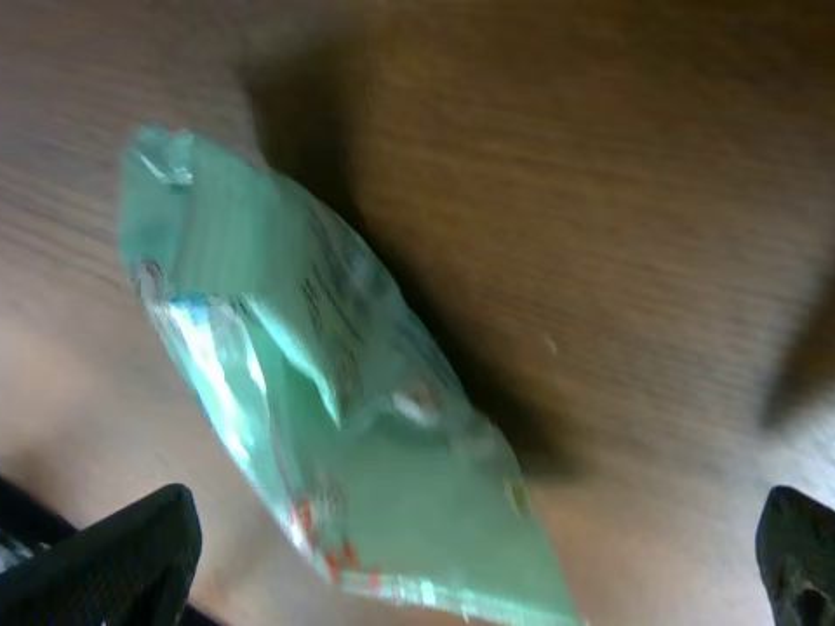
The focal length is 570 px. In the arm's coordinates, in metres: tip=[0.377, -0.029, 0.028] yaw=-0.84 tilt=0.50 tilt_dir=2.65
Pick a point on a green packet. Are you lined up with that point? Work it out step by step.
Green packet: at (376, 463)
Spot straight below the gripper: (551, 383)
Gap right in the image ≈ -0.022 m
Gap up in the image ≈ -0.003 m
Image right, in the arm's axes = (cos(yaw), sin(yaw)) = (cos(-0.84), sin(-0.84)) = (0.667, -0.745)
Image up, in the arm's axes = (-sin(yaw), cos(yaw)) = (0.745, 0.667)
Move = gap right × image right + gap up × image up = -0.022 × (0.667, -0.745) + (-0.003) × (0.745, 0.667) = (-0.017, 0.014) m
Goal = tip + move = (0.377, -0.029) + (-0.017, 0.014) = (0.360, -0.015) m
Distance to move = √((-0.017)² + 0.014²) = 0.022 m
Lined up (within 0.02 m)? 0.022 ≥ 0.02, so no
